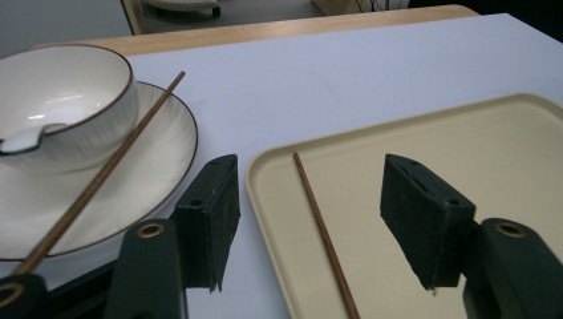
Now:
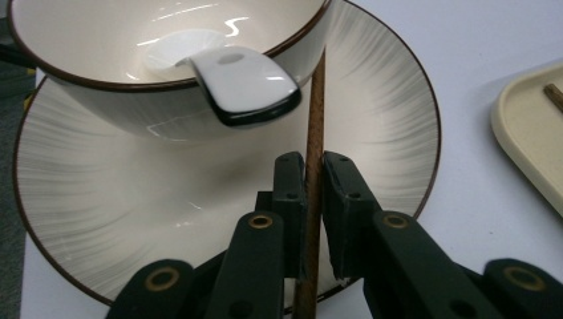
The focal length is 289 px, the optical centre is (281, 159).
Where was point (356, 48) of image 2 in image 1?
[177, 125]
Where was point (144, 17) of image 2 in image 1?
[36, 101]
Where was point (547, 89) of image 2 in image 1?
[295, 156]
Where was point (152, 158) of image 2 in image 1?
[24, 184]
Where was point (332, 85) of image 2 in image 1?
[159, 147]
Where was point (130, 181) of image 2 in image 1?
[3, 197]
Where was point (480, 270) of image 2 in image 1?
hidden
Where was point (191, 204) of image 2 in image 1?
[38, 212]
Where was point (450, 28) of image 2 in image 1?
[259, 115]
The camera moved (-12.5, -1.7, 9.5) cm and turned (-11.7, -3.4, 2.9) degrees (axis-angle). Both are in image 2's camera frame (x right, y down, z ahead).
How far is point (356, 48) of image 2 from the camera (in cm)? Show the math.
Same point in image 1: (177, 125)
Lens distortion: small
Without the rotation = (177, 125) rotated by (11.7, 3.4, -2.9) degrees = (189, 69)
Disparity in x = 189 - 356 = -167 px
Pixels from centre = 189 - 281 = -92 px
Depth = (focal length × move right - pixels from centre × move ahead) / disparity = (289 × (-12.5) - (-92) × 9.5) / (-167) = (-3612.5 - (-874)) / (-167) = -2738.5 / (-167) = 16.4 cm
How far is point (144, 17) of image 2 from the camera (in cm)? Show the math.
Same point in image 1: (36, 101)
Lens distortion: small
Without the rotation = (36, 101) rotated by (11.7, 3.4, -2.9) degrees = (47, 53)
Disparity in x = 47 - 144 = -97 px
Pixels from centre = 47 - 281 = -234 px
Depth = (focal length × move right - pixels from centre × move ahead) / disparity = (289 × (-12.5) - (-234) × 9.5) / (-97) = (-3612.5 - (-2223)) / (-97) = -1389.5 / (-97) = 14.3 cm
